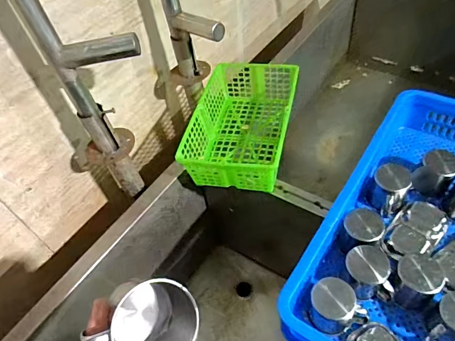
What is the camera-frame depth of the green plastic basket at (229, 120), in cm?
84.0
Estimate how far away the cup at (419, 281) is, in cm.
56.6
